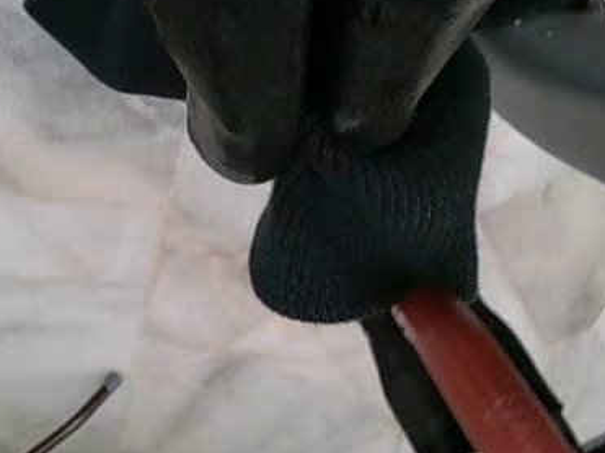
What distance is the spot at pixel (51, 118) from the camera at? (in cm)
79.3 centimeters.
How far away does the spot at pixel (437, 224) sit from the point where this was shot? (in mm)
101 millimeters.
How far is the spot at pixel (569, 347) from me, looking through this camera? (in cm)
115.1 centimeters.
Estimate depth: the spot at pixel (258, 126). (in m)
0.076 meters.
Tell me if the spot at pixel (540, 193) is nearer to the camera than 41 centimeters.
Nope.
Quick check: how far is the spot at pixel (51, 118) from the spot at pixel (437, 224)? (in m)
0.780 meters.
